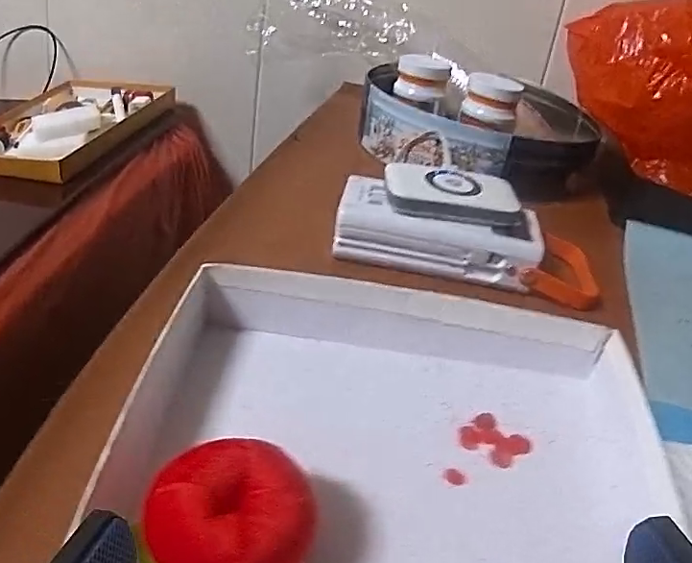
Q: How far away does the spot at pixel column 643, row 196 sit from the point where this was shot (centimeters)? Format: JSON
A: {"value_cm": 51.7}
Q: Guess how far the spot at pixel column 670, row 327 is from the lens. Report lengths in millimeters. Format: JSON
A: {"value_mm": 418}
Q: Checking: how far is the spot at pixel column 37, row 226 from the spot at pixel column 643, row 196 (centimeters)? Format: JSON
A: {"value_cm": 60.9}
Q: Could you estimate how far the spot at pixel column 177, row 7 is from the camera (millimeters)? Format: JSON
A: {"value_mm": 791}
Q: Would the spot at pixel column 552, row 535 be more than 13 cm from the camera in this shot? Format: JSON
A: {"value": true}
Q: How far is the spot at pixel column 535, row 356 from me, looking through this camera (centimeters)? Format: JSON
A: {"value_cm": 34.5}
